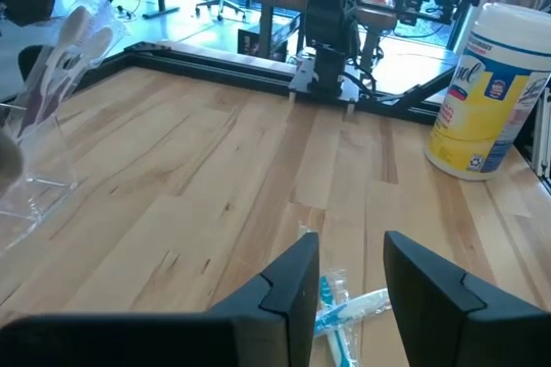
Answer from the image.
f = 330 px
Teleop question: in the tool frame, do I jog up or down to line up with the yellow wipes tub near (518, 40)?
Up

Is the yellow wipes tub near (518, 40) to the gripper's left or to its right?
Right

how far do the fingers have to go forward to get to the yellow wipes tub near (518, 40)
~0.295 meters

